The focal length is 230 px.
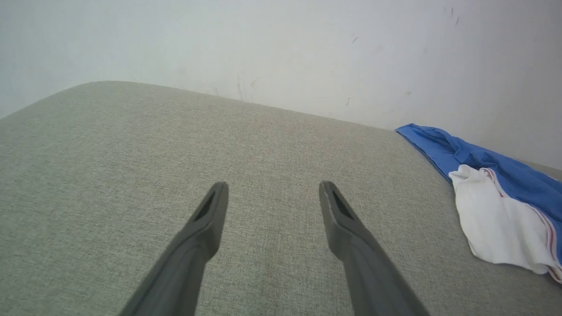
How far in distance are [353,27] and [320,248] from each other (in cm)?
44.4

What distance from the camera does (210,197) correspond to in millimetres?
93

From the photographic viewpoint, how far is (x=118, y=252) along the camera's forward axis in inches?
6.56

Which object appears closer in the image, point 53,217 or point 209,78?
point 53,217

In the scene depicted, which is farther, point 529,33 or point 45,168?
point 529,33

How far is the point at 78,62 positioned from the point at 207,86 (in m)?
0.34

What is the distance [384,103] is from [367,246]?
1.770 feet

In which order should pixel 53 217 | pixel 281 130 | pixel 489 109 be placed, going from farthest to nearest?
pixel 489 109, pixel 281 130, pixel 53 217

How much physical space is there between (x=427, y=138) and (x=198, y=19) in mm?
511

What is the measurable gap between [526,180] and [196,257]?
383 millimetres

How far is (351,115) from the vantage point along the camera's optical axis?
567 millimetres

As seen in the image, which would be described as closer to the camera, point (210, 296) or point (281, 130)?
point (210, 296)

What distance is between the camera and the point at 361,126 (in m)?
0.40

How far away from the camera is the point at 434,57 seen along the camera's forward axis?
46.9 centimetres

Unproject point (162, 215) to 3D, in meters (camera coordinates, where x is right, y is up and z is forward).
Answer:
(-0.098, -0.048, 0.193)

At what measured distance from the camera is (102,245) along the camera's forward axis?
0.17 metres

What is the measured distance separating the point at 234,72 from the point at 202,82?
0.09m

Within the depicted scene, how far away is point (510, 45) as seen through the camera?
43.5 centimetres

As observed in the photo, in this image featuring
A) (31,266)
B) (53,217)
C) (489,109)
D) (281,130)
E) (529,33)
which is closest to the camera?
(31,266)

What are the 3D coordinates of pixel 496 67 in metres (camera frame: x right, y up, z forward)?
(0.449, 0.190, 0.461)

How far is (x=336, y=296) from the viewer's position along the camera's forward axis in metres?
0.16

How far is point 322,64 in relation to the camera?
508 mm

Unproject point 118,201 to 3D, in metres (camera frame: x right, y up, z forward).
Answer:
(-0.139, -0.038, 0.199)
